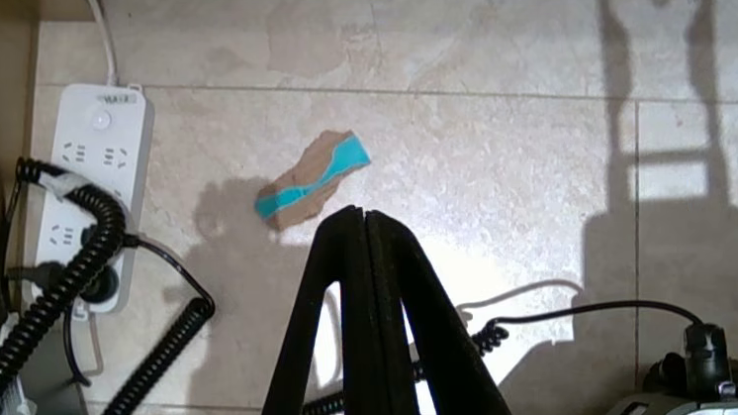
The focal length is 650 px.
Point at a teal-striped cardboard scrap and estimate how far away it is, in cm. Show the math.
Location: (313, 180)
Endpoints: (266, 223), (358, 138)
Size in the image = √((358 − 266)² + (223 − 138)²) = 125 px
Actual size ≈ 13.1 cm
Depth = focal length × actual size ÷ size in the image = 650 × 13.1 ÷ 125 = 68.1 cm
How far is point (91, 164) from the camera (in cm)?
65.0
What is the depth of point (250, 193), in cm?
67.6
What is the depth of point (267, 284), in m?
0.67
